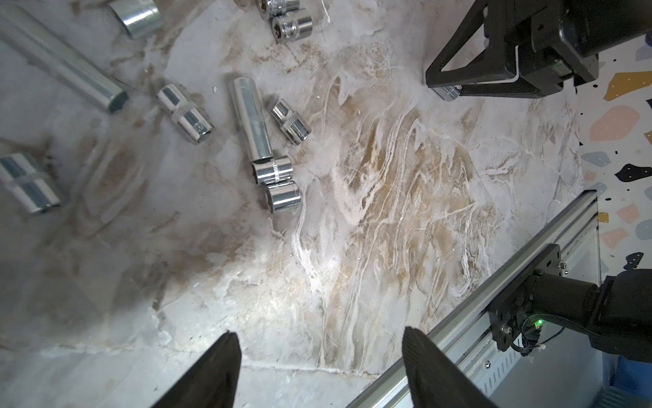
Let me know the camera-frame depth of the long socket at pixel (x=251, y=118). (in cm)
It's about 14.6 cm away.

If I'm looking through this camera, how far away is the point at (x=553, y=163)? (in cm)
The depth is 37.2 cm.

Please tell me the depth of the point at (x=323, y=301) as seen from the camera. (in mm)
Maybe 191 mm.

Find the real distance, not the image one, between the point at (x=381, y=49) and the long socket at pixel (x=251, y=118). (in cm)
Roughly 14.1 cm.

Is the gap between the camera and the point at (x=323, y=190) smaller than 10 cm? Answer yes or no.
no

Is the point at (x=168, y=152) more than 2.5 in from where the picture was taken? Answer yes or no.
yes

